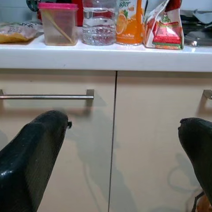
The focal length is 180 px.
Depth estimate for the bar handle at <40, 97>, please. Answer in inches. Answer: Depth: 13.3 in.
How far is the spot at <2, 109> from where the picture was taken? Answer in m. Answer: 0.372 m, roughly.
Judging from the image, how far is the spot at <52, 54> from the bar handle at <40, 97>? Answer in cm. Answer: Roughly 8.3 cm in a straight line.
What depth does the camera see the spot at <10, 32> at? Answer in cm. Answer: About 32.0 cm from the camera.
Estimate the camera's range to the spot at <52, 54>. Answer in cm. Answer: Roughly 30.9 cm.
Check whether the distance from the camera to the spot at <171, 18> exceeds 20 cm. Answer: yes
